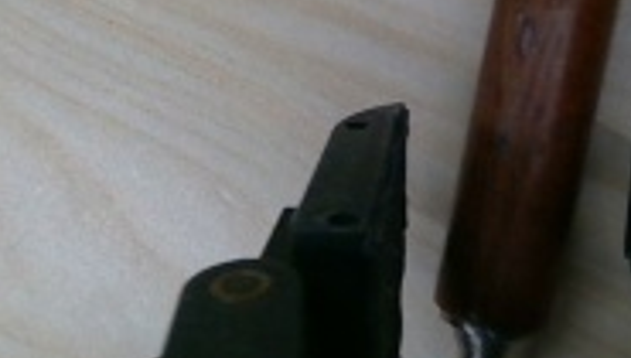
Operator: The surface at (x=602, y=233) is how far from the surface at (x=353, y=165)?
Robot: 5 cm
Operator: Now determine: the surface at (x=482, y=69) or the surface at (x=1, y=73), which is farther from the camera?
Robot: the surface at (x=1, y=73)
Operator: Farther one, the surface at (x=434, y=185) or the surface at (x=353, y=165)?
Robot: the surface at (x=434, y=185)
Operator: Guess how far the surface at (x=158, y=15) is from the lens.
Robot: 13 cm
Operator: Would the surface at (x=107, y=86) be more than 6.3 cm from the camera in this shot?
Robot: yes
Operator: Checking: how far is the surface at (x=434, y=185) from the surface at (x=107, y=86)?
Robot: 6 cm
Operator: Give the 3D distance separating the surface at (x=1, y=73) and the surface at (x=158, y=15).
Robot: 3 cm
